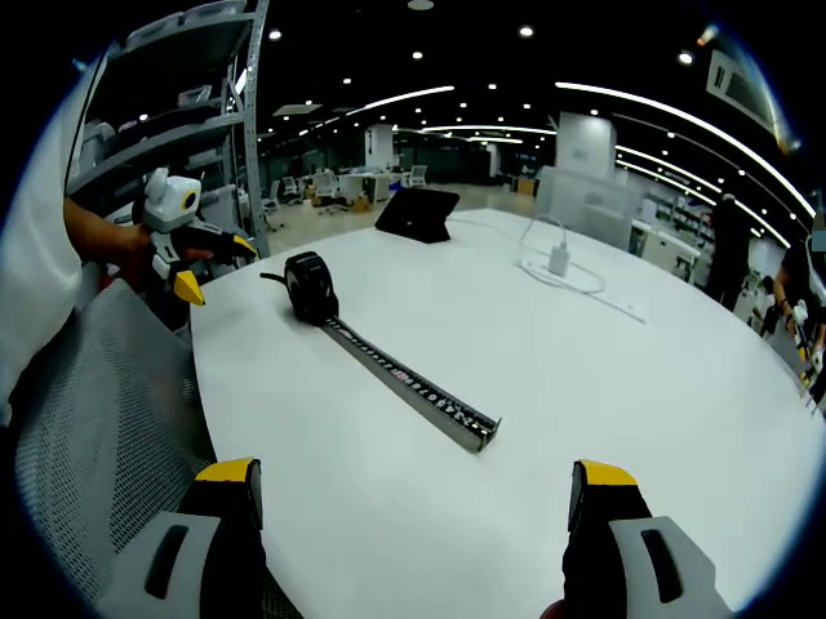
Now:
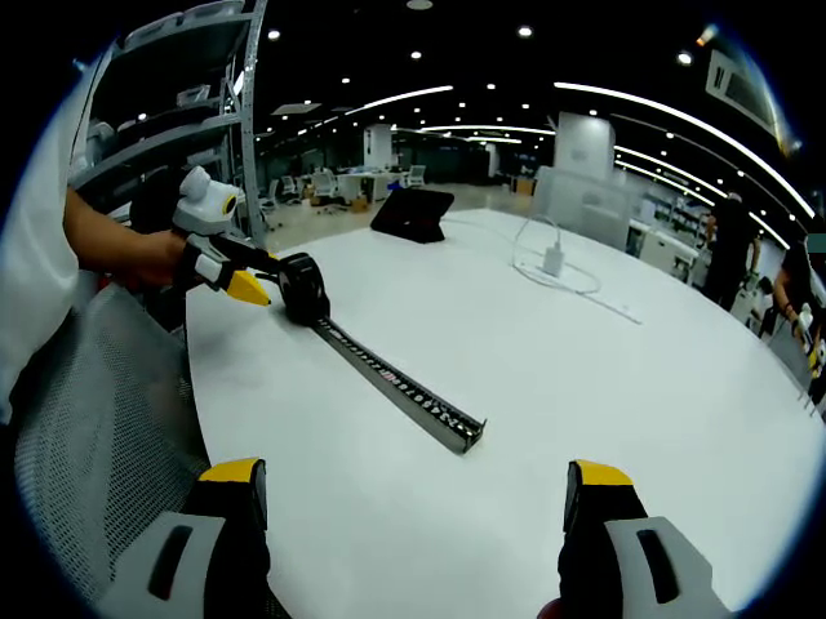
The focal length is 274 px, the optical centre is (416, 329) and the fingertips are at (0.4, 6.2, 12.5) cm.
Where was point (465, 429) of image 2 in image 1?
[480, 427]
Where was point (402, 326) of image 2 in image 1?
[411, 326]
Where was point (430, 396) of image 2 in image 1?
[444, 395]
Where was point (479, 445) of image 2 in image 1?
[494, 444]
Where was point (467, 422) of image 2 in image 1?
[482, 421]
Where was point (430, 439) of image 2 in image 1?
[444, 437]
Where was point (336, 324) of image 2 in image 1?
[345, 323]
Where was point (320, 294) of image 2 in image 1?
[329, 293]
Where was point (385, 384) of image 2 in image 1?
[397, 384]
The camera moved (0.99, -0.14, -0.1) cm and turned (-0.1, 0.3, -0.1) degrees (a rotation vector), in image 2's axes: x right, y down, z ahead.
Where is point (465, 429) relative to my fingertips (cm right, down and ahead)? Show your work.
In image 1: (480, 427)
Lens distortion: too large to triangulate
Depth: about 20.0 cm
Right of the camera: about 3.7 cm
Down from the camera: about 7.7 cm
Offset = (right, down, depth) - fingertips = (3.7, 7.7, 20.0) - (0.4, 6.2, 12.5) = (3.3, 1.5, 7.5) cm
Between the fingers? no
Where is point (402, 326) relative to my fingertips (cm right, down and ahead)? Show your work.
In image 1: (411, 326)
Lens distortion: small
With the camera's turn undone = (411, 326) rotated by (0.1, -0.3, 0.1) degrees = (410, 326)
Disparity in x = 410 - 402 = 8 px, too small to triangulate
Depth: about 33.8 cm
Right of the camera = (x - centre x) * depth / focal length = (402 - 416) * 33.8 / 274 = -1.7 cm
Down from the camera = (y - centre y) * depth / focal length = (326 - 329) * 33.8 / 274 = -0.4 cm
Offset = (right, down, depth) - fingertips = (-1.7, -0.4, 33.8) - (0.4, 6.2, 12.5) = (-2.1, -6.6, 21.3) cm
Between the fingers? no
